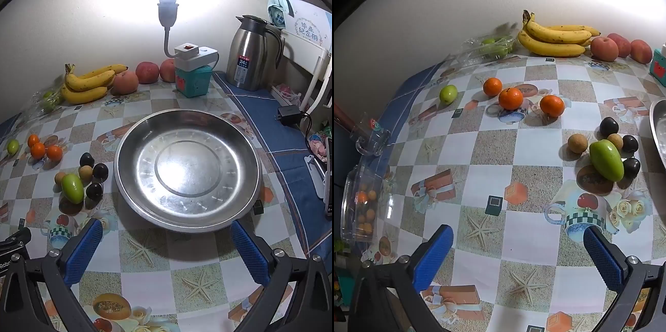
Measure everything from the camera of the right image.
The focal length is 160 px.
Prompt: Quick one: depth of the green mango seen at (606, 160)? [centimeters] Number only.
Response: 14.6

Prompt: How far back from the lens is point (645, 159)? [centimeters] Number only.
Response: 15.3

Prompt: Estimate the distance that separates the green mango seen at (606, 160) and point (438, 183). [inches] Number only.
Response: 9.4

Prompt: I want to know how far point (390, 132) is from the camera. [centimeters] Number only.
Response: 37.4

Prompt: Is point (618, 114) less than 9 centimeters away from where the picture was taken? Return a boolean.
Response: False

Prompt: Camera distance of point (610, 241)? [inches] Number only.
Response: 5.2

